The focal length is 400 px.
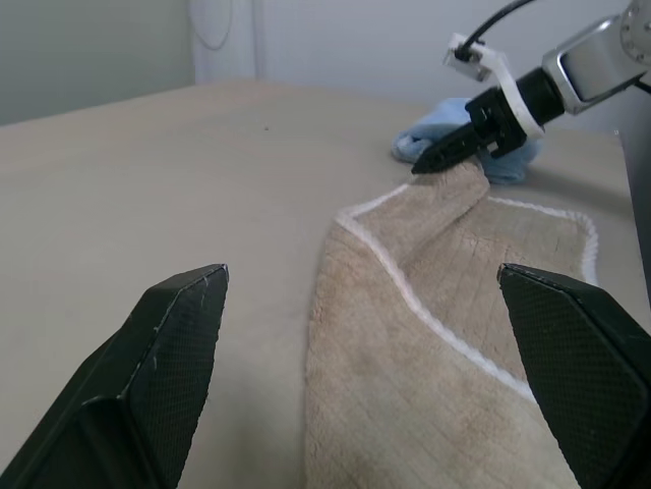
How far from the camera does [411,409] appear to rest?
0.185m

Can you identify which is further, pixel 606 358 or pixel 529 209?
pixel 529 209

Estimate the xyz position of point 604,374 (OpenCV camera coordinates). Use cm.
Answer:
(4.5, 2.1, 6.4)

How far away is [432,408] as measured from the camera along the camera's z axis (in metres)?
0.185

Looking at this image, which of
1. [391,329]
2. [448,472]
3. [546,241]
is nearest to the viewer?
[448,472]

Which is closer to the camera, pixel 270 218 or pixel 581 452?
pixel 581 452

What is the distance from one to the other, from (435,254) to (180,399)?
10.19 inches

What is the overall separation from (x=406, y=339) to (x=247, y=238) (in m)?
0.155

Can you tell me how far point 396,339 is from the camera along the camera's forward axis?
8.70 inches

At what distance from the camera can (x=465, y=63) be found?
35.4 centimetres

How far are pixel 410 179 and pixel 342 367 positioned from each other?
10.66 inches

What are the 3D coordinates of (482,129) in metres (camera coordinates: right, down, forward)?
(0.143, -0.106, 0.367)

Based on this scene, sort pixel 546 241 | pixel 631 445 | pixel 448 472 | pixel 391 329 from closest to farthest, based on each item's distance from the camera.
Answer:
pixel 631 445 < pixel 448 472 < pixel 391 329 < pixel 546 241

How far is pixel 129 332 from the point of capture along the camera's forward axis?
0.217ft

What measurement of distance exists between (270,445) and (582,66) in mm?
347

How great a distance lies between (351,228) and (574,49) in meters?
0.222

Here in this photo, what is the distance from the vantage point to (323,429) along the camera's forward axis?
176 millimetres

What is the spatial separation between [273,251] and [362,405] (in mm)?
150

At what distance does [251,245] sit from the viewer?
31.2cm

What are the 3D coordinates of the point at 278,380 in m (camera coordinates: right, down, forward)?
(-0.024, 0.068, 0.204)

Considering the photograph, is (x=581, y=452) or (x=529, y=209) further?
(x=529, y=209)

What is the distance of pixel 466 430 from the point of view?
0.579 ft

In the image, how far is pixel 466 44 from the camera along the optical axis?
0.349m
